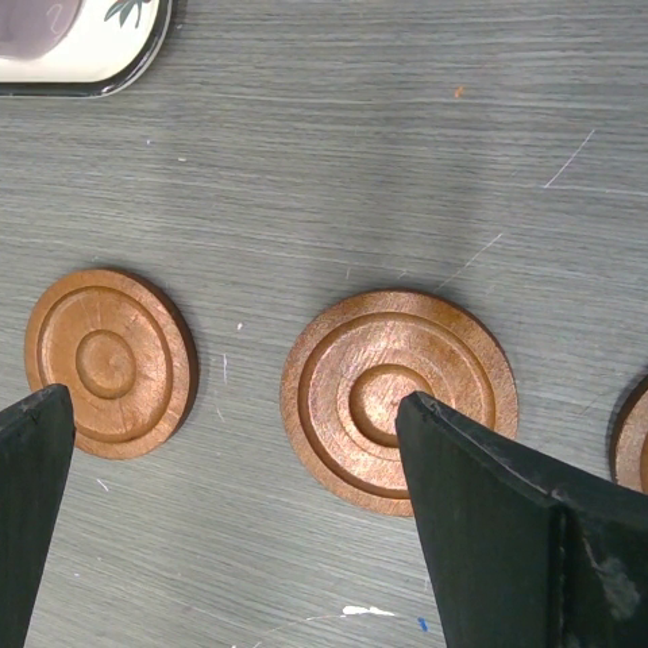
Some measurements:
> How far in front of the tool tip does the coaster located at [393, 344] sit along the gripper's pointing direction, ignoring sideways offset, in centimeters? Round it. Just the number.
9
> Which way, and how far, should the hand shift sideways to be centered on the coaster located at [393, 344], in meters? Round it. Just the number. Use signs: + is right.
0.07
